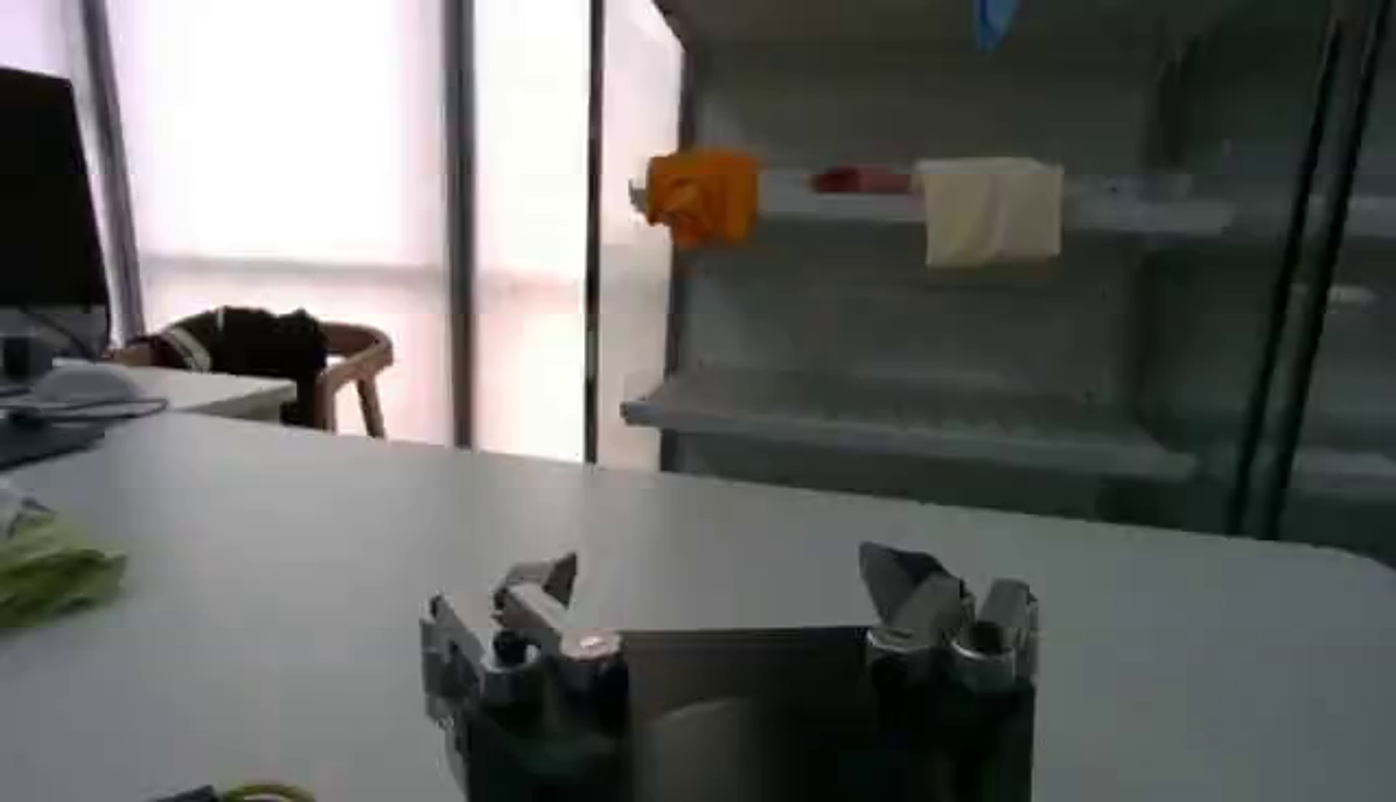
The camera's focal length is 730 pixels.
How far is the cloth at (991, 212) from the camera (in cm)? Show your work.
Actual span ≈ 19.2 cm
Edges: (925, 212), (1061, 212)
Span in the image = 1061 - 925 = 136 px
Distance = focal length * actual span / span in the image = 730 * 19.2 / 136 = 103.1 cm
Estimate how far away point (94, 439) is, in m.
0.701
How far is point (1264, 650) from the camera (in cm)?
41.2
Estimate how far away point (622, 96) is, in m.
1.188
